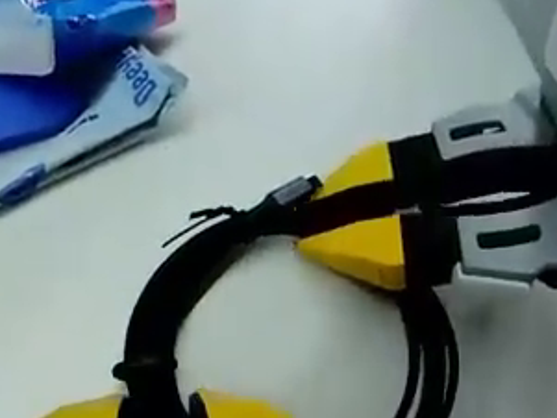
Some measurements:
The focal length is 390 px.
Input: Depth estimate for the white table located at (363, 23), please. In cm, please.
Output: 39.5 cm.
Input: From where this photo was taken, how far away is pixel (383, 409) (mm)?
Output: 139 mm.
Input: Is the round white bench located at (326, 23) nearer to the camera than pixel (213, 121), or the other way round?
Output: Pixel (213, 121).
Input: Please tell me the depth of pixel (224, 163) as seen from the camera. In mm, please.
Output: 197 mm.
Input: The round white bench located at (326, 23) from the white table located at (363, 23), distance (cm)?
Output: 5.9 cm.
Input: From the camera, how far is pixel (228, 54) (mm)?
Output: 272 mm.
